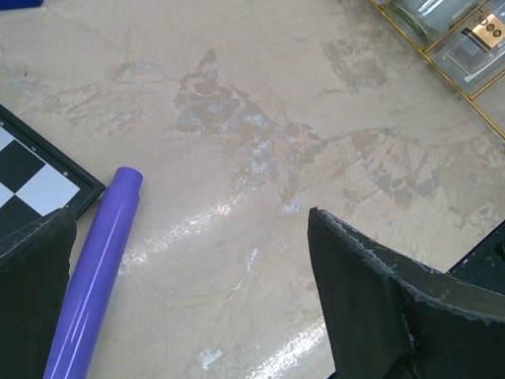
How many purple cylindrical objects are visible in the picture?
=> Only one.
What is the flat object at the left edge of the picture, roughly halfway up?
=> It is a black-and-white checkered board with a dark border.
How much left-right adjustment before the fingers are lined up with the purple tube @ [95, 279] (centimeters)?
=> left by 8.0
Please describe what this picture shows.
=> The picture shows a worn, beige surface viewed between two dark gripper fingers, with a purple cylindrical object and a checkered board on the left and clear glass containers by a gold-colored wire frame in the upper right corner.
